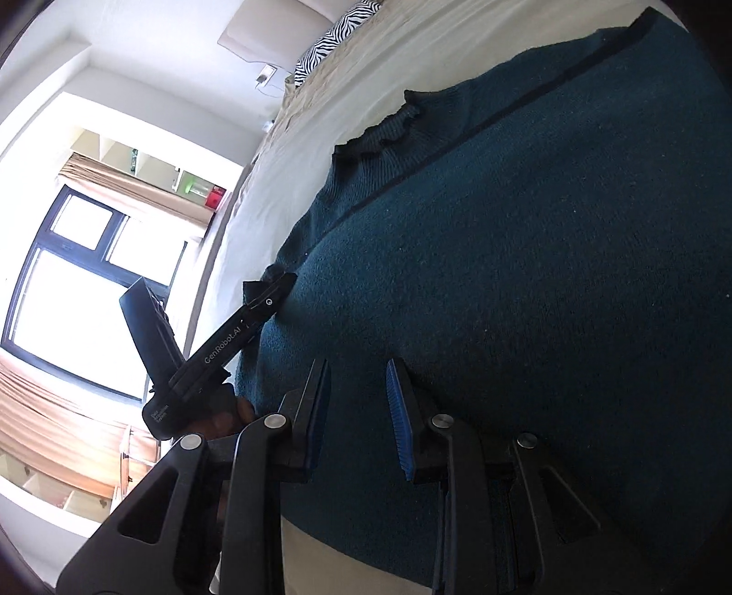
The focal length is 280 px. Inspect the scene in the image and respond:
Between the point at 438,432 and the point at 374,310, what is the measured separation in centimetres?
9.9

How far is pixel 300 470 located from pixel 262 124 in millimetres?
2527

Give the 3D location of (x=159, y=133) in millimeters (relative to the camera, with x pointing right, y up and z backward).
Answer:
(-1532, 1240, -1507)

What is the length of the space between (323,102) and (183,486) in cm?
72.5

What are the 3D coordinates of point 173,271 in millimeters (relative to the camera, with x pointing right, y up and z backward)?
(-1823, 231, -2352)

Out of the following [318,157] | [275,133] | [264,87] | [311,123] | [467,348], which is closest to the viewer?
[467,348]

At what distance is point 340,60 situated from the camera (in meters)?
0.711

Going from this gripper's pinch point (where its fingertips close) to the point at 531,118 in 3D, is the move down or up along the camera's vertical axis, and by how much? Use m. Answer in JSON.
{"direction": "up", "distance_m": 0.140}

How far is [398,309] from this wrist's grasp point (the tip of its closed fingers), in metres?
0.041

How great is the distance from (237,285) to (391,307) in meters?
0.423

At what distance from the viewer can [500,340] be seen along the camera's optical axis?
10.4 centimetres

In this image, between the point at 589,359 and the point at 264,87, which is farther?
the point at 264,87

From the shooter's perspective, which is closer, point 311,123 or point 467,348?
point 467,348

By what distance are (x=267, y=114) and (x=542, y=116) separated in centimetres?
237.3

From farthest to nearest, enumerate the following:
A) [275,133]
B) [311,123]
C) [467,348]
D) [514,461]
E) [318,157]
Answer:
[275,133], [311,123], [318,157], [467,348], [514,461]

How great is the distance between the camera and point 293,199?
41.6cm

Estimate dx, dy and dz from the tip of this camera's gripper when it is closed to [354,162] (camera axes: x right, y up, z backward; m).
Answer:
(-0.005, 0.167, -0.128)

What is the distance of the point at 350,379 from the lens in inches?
6.28

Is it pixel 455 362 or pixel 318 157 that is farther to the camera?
pixel 318 157

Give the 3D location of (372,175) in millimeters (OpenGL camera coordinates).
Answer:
(11, 101, -223)

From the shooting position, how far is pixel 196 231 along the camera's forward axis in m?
2.319

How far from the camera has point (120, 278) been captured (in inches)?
76.40

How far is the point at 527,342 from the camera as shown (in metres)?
0.097

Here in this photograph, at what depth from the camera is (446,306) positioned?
127mm

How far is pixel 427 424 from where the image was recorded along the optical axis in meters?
0.077

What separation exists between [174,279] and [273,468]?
2855 mm

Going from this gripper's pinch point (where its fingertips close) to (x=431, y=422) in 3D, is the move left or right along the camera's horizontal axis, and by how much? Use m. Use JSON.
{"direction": "right", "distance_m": 0.021}
